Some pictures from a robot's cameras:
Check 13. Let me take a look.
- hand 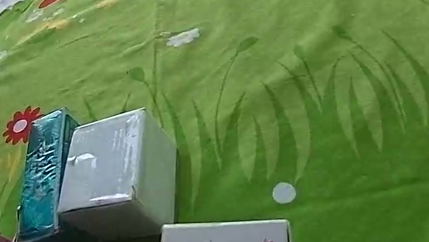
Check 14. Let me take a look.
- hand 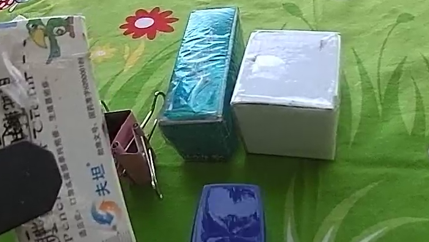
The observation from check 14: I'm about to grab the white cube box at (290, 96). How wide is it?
Roughly 4.0 cm.
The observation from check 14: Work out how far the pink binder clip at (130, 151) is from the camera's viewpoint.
Somewhere near 15.5 cm.
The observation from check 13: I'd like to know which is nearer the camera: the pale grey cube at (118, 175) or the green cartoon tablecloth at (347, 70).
The pale grey cube, it seems.
